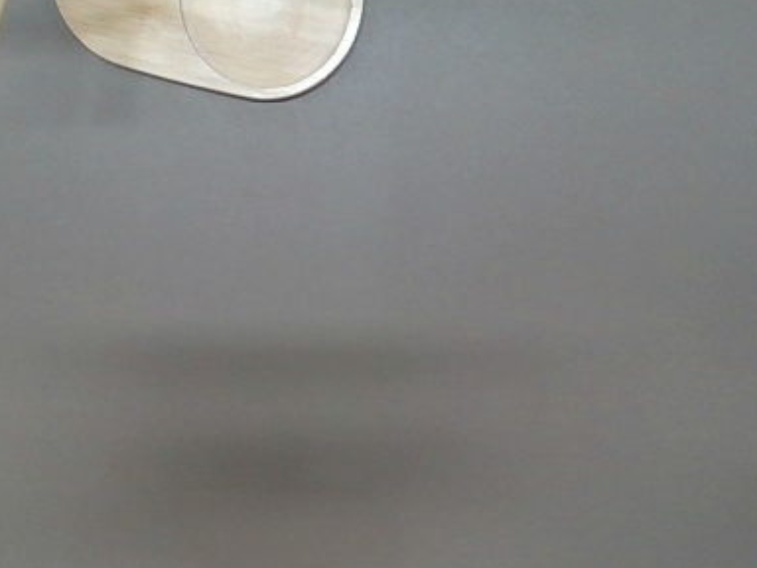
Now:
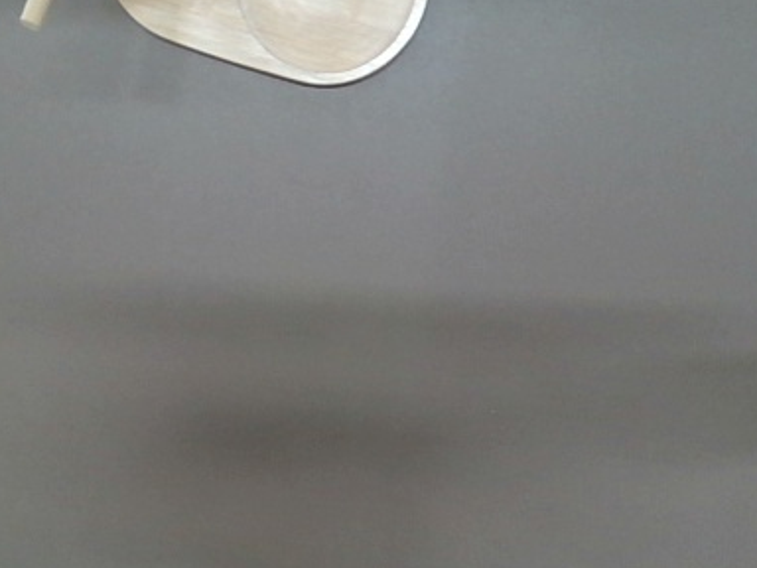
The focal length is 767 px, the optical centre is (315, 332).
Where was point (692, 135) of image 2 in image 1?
[625, 126]
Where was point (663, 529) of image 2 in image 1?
[630, 511]
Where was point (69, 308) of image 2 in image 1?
[42, 326]
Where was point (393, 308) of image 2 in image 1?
[351, 309]
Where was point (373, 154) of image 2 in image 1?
[322, 162]
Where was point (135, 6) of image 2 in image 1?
[87, 36]
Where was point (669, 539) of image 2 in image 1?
[636, 521]
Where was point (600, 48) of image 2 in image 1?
[530, 50]
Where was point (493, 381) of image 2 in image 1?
[453, 374]
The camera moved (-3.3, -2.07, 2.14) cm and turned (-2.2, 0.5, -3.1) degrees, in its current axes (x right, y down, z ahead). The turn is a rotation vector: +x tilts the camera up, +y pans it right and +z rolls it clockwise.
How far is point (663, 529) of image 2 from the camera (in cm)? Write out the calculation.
Same point in image 1: (630, 511)
Lens distortion: small
With the camera's turn undone = (630, 511) rotated by (2.2, -0.5, 3.1) degrees = (610, 496)
Parallax in x = 610 − 663 = -53 px
Pixels from centre = 610 − 315 = 295 px
Depth = (focal length × move right − pixels from centre × move ahead) ÷ parallax = (767 × (-3.3) − 295 × 2.14) ÷ (-53) = (-2531.1 − 631.3) ÷ (-53) = -3162.4 ÷ (-53) = 59.7 cm
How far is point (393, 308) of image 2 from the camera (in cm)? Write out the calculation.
Same point in image 1: (351, 309)
Lens distortion: small
With the camera's turn undone = (351, 309) rotated by (2.2, -0.5, 3.1) degrees = (346, 281)
Parallax in x = 346 − 393 = -47 px
Pixels from centre = 346 − 315 = 31 px
Depth = (focal length × move right − pixels from centre × move ahead) ÷ parallax = (767 × (-3.3) − 31 × 2.14) ÷ (-47) = (-2531.1 − 66.34) ÷ (-47) = -2597.44 ÷ (-47) = 55.3 cm
